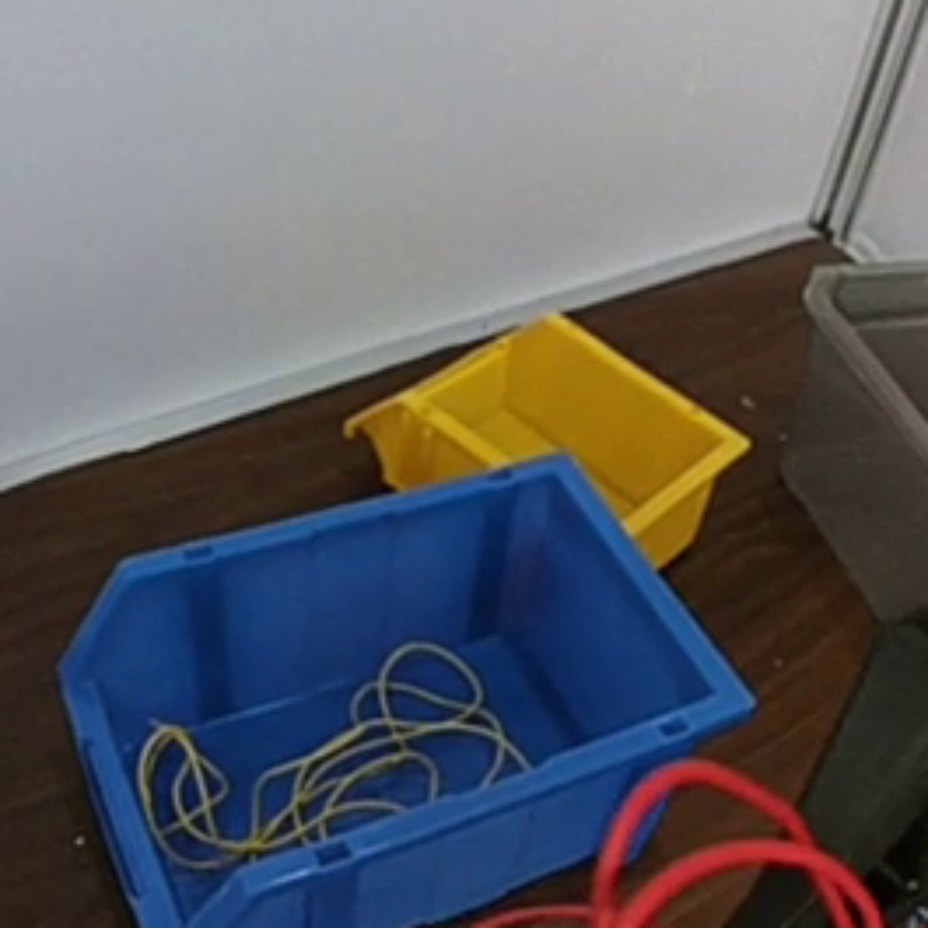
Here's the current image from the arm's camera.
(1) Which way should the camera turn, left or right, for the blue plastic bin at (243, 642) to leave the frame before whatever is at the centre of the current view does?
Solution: right
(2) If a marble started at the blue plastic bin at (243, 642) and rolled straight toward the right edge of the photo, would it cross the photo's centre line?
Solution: yes
